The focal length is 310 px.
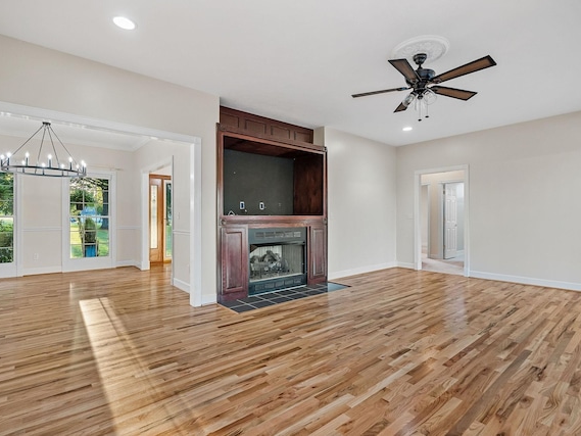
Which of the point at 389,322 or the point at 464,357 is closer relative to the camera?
the point at 464,357

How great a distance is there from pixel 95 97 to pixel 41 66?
1.58 feet

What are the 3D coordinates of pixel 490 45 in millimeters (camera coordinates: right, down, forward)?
(1930, -1661, 2937)

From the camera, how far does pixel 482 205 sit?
5.82 metres

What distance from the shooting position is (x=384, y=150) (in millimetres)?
6975

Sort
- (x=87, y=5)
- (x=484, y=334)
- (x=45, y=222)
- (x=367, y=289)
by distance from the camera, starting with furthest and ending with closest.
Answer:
(x=45, y=222) → (x=367, y=289) → (x=484, y=334) → (x=87, y=5)

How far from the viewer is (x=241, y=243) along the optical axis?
15.1ft

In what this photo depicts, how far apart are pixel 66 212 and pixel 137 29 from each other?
18.0 feet

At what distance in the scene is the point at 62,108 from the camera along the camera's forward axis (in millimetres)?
3237

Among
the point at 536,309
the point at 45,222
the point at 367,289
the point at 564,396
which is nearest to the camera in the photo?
the point at 564,396

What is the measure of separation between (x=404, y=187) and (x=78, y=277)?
7.07 meters

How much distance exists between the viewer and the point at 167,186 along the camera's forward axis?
8035 millimetres

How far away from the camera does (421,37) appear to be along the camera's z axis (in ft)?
9.19

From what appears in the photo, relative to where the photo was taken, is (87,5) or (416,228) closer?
(87,5)

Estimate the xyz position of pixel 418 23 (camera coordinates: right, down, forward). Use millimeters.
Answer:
(1096, -1662, 2640)

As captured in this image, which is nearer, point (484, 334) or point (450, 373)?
point (450, 373)

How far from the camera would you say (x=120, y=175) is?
24.8ft

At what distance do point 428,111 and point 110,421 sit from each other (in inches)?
204

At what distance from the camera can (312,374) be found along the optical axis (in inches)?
92.0

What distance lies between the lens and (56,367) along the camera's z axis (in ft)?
8.36

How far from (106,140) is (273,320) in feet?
18.7

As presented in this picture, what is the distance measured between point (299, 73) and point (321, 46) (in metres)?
0.61

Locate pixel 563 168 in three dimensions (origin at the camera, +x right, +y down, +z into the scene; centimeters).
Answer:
(442, -79, 489)
